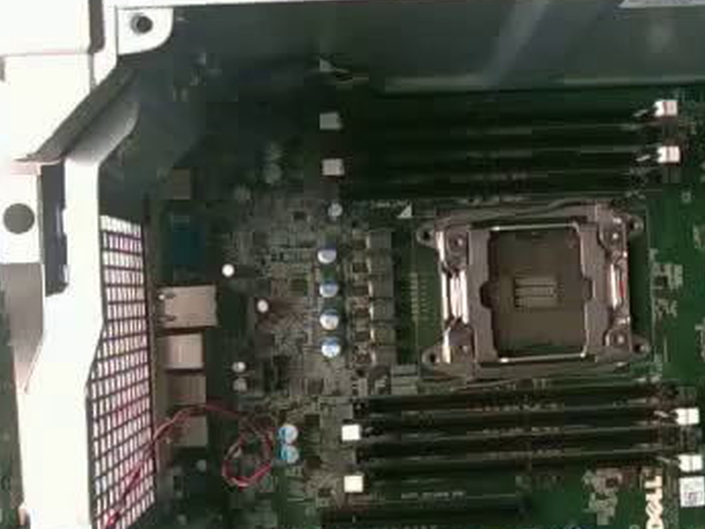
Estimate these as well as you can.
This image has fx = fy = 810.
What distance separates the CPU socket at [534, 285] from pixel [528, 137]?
The estimated distance from pixel [528, 137] to the CPU socket at [534, 285] is 2.6 inches.

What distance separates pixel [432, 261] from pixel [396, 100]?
The estimated distance from pixel [396, 100] to pixel [432, 261] is 2.9 inches.

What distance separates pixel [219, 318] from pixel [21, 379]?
The estimated distance from pixel [21, 379] to pixel [219, 318] is 4.3 inches.

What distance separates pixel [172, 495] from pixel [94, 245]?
The estimated distance from pixel [94, 245] to pixel [172, 495] is 5.8 inches.

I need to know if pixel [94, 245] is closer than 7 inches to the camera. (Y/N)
N

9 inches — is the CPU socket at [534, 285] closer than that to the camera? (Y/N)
N

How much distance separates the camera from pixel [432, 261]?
Along the camera's viewing axis, pixel [432, 261] is 14.2 inches out.

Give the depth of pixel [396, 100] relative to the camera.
Looking through the camera, pixel [396, 100] is about 14.2 inches away.

